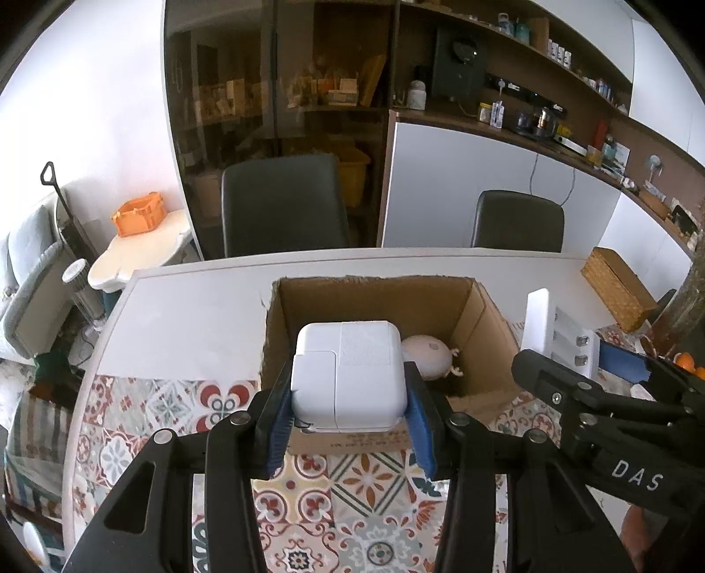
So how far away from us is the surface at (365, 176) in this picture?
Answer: Looks like 1.072 meters.
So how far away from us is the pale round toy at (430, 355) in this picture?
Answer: Looks like 0.310 meters.
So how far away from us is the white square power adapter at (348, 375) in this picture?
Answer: Looks like 0.096 meters.
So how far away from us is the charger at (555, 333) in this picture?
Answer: Looks like 0.118 meters.
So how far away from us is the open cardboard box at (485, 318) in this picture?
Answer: Looks like 0.277 meters.
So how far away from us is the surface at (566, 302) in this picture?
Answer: Looks like 0.493 meters.
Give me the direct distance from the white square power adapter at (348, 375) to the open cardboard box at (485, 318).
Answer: Roughly 0.237 meters.
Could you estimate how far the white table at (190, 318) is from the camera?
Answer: 0.425 meters.
